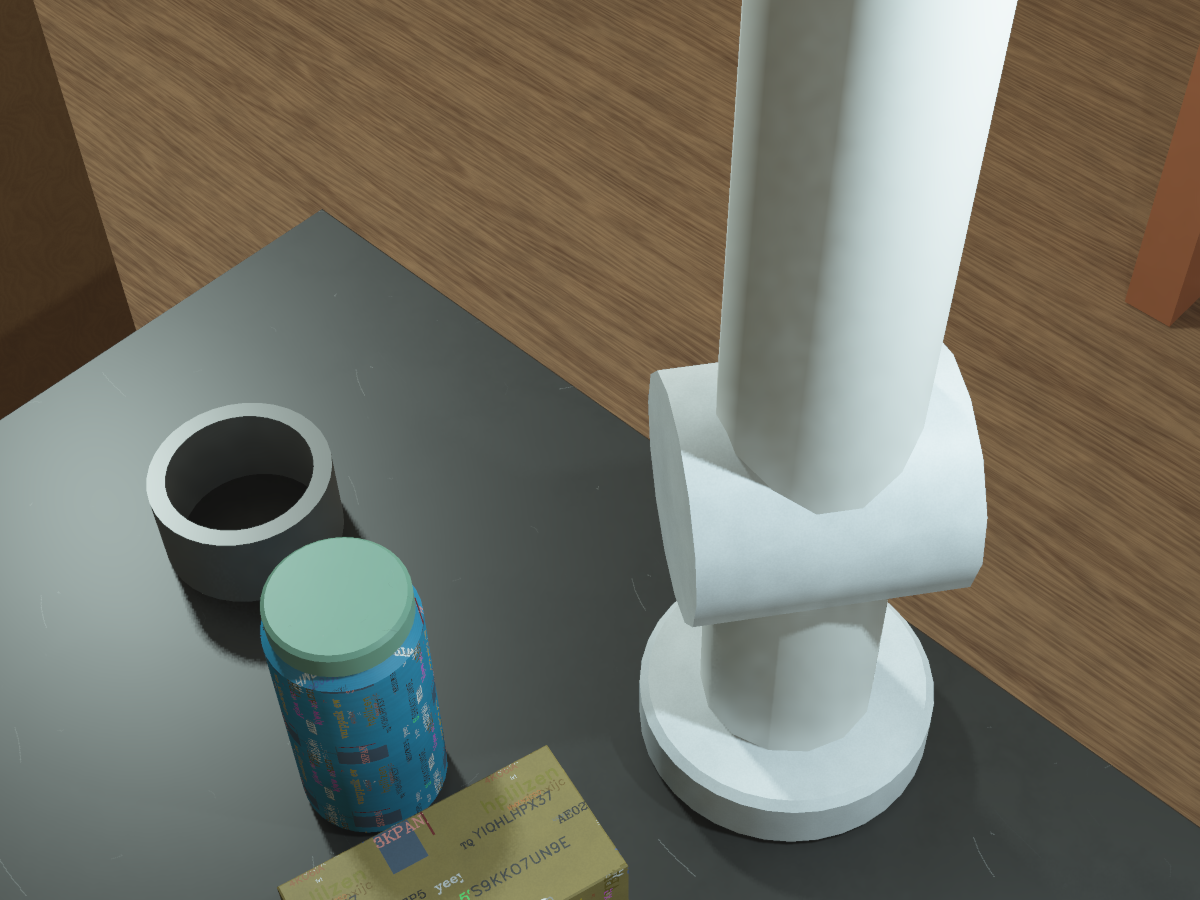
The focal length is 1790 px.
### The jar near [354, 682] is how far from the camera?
738 mm

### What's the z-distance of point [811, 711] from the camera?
794 mm

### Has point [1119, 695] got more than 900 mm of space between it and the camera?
yes

